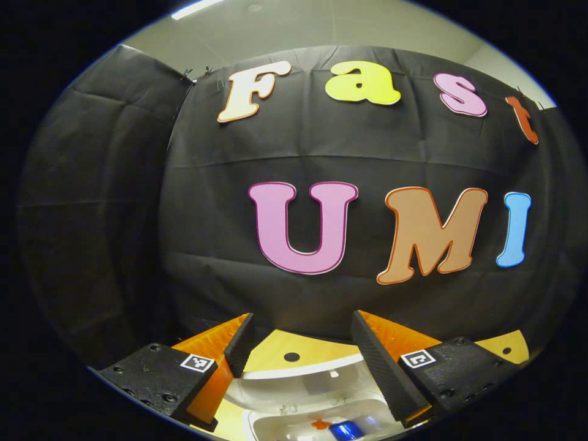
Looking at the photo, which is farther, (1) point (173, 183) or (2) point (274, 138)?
(1) point (173, 183)

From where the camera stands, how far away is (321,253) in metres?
0.504

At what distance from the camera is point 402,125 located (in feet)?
1.321

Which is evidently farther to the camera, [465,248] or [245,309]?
[245,309]

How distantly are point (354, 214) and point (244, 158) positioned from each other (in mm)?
362

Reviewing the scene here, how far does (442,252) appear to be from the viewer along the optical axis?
41.0 cm

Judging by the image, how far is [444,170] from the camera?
376 mm

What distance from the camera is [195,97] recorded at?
1.893 feet

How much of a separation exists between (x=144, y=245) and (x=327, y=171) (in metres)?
0.676

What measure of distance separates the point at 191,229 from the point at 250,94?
570mm

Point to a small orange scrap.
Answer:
[320,422]

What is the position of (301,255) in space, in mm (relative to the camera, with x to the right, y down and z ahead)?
(19, 110, 525)

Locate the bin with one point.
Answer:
(294, 395)

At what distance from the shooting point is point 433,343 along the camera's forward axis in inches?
2.76

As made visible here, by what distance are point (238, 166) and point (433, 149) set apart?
0.557 m

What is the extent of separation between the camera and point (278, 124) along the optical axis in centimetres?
49.7

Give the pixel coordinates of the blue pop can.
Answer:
[346, 431]

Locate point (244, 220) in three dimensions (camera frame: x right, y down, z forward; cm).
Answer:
(-14.6, -0.1, 56.1)

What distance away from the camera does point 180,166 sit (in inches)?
23.68
